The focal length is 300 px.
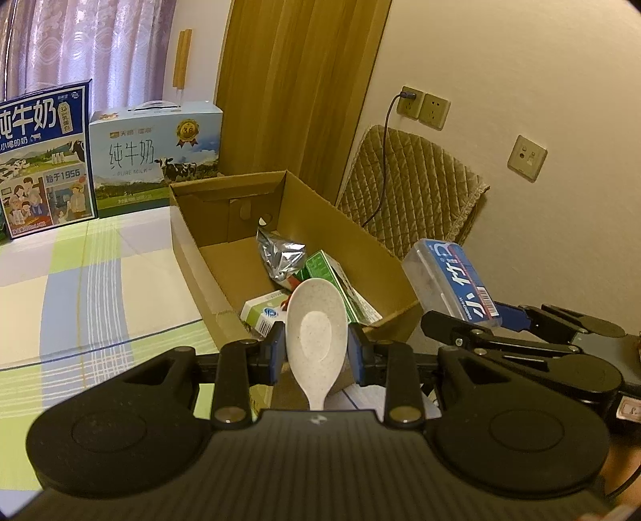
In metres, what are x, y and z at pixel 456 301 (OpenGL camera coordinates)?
(0.093, -0.030, -0.186)

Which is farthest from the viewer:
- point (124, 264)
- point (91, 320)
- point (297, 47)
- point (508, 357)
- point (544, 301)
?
point (297, 47)

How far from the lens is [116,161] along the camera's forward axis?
1.478ft

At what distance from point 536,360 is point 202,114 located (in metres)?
0.608

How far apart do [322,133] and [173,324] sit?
0.742 m

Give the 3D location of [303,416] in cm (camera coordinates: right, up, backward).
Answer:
(-0.3, -3.6, -6.0)

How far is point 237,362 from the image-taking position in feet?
0.281

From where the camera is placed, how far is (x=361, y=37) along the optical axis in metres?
0.727

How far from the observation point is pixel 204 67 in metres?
0.658

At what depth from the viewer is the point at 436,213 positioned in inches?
28.57

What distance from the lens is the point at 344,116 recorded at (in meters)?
0.895

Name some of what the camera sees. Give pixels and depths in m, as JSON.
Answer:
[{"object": "white spoon", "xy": [315, 337], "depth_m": 0.154}, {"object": "cardboard box", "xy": [192, 257], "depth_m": 0.324}]

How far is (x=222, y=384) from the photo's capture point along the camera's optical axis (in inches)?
2.85

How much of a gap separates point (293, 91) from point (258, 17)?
243 millimetres

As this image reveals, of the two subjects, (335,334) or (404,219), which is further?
(404,219)

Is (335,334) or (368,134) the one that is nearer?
(335,334)

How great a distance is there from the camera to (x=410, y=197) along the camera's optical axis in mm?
785

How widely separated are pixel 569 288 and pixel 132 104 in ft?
5.786
